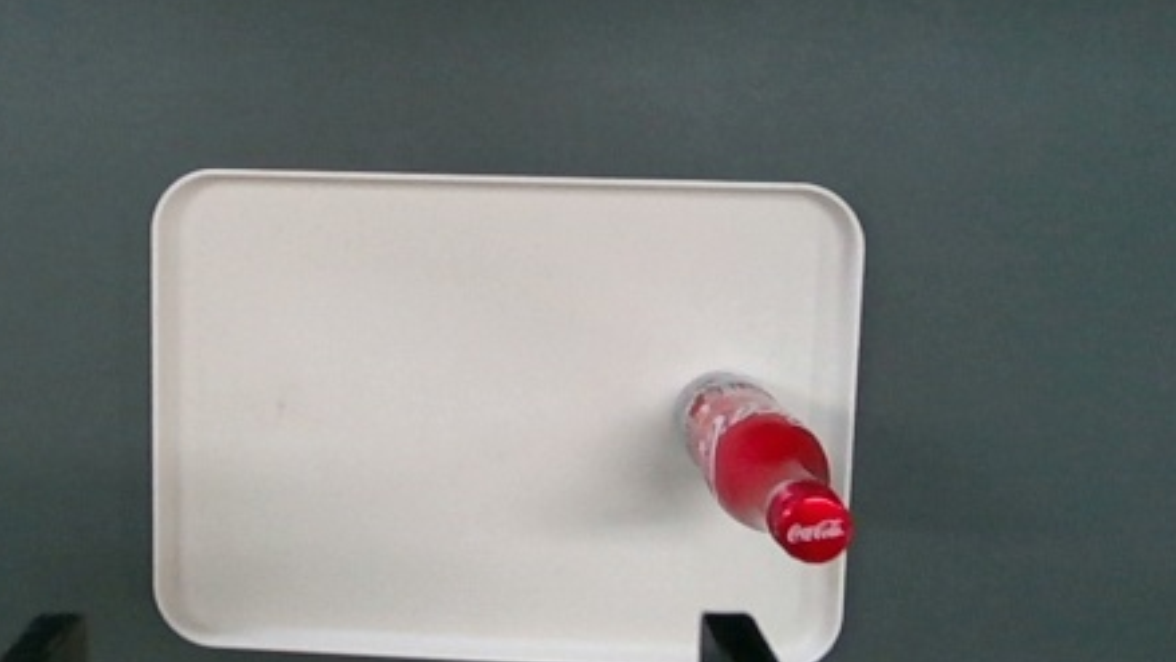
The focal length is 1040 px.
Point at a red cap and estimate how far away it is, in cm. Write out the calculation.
Pixel: (807, 518)
Edges: (782, 547), (834, 496)
Size in the image = sqrt((834 - 782)^2 + (547 - 496)^2) = 73 px
Real size: about 2.5 cm
Distance = focal length * real size / size in the image = 1040 * 2.5 / 73 = 35.6 cm
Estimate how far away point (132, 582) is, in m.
0.583
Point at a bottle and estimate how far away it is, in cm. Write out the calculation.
Pixel: (762, 462)
Edges: (725, 509), (805, 429)
Size in the image = sqrt((805 - 725)^2 + (509 - 429)^2) = 113 px
Real size: about 4.6 cm
Distance = focal length * real size / size in the image = 1040 * 4.6 / 113 = 42.3 cm
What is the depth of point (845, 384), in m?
0.554
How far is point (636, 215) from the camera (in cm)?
55.2
